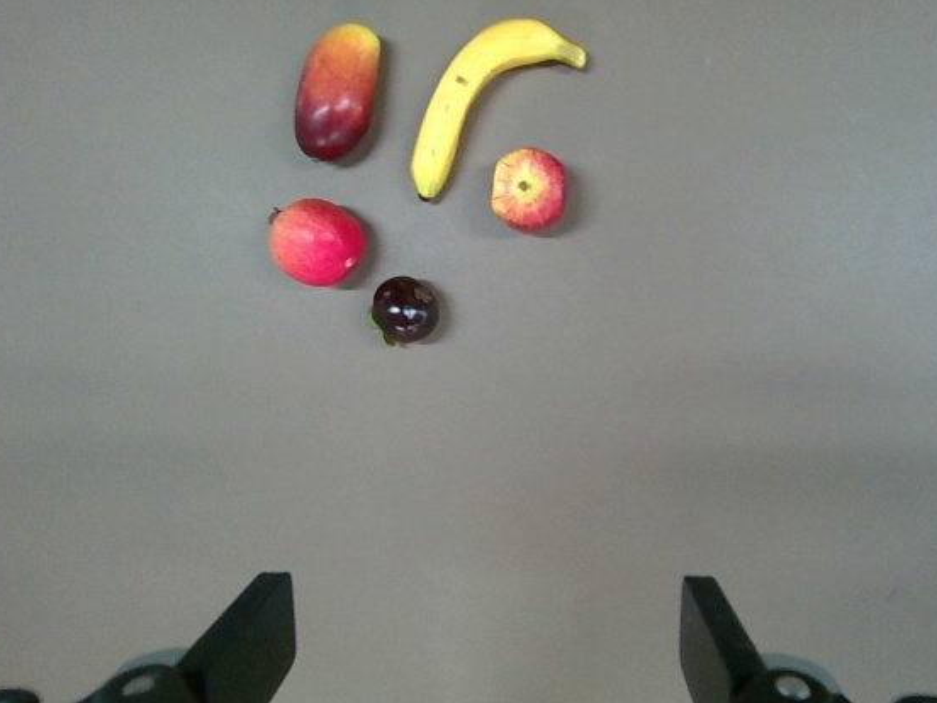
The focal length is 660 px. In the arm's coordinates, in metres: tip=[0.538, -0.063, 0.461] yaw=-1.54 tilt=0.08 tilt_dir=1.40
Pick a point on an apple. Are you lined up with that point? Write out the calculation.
Apple: pixel (528, 175)
Where the gripper would land: (557, 390)
Error right in the image ~ -0.017 m
Error up in the image ~ 0.188 m
Image right, in the arm's axes = (cos(yaw), sin(yaw)) = (cos(-1.54), sin(-1.54)) = (0.031, -1.000)
Image up, in the arm's axes = (-sin(yaw), cos(yaw)) = (1.000, 0.031)
Move = error right * image right + error up * image up = -0.017 * (0.031, -1.000) + 0.188 * (1.000, 0.031) = (0.187, 0.023) m
Goal = tip + move = (0.538, -0.063) + (0.187, 0.023) = (0.725, -0.040) m
Distance to move = sqrt(0.187**2 + 0.023**2) = 0.188 m
Lined up (within 0.02 m)? 0.188 >= 0.02, so no
